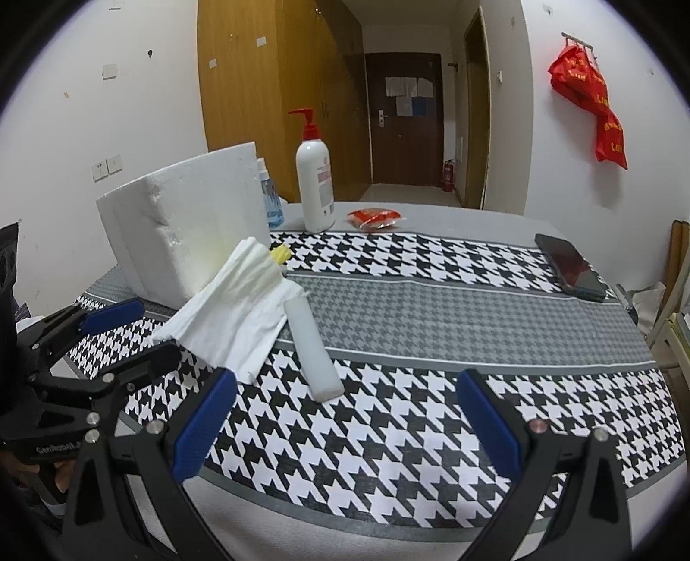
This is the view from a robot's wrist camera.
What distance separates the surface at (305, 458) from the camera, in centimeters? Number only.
14.0

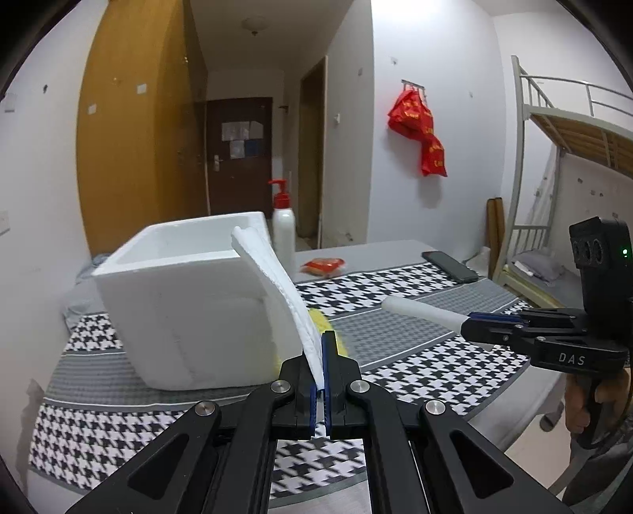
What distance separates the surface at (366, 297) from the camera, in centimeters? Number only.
43.7

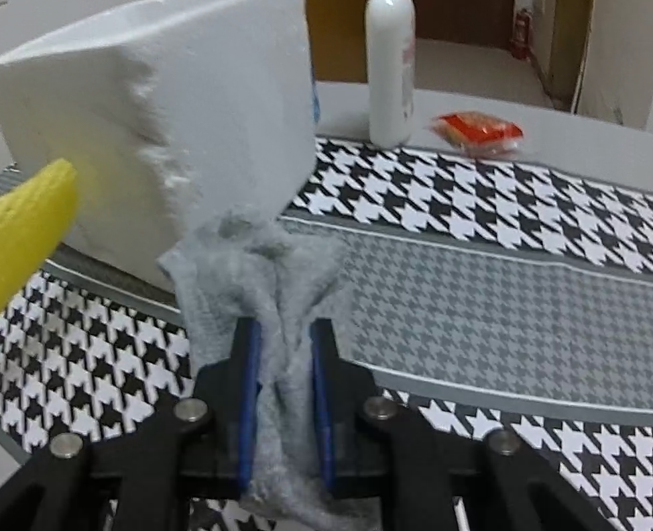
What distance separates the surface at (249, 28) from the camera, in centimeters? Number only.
20.1

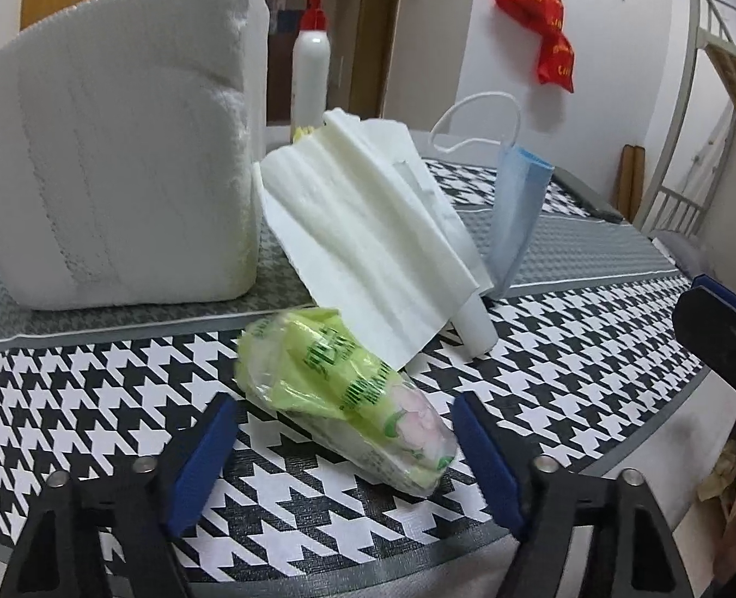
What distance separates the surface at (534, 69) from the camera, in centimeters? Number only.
109.4

